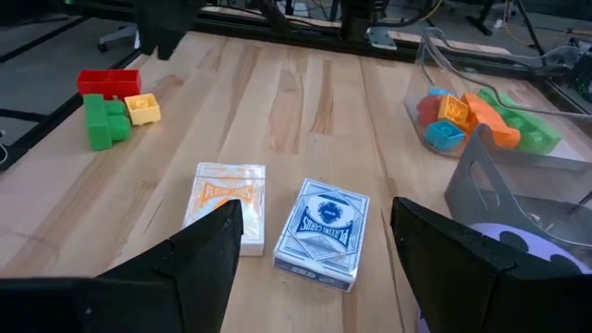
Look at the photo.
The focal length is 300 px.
the point at (17, 43) depth ... 218.9 centimeters.
the point at (240, 85) depth ... 45.6 centimeters.
depth of the point at (496, 277) ... 6.4 centimeters.
the point at (307, 169) z-depth ... 33.7 centimeters.
the point at (47, 72) depth (from camera) ... 193.6 centimeters.
real distance the point at (17, 43) to the point at (496, 277) ... 310.4 centimeters.
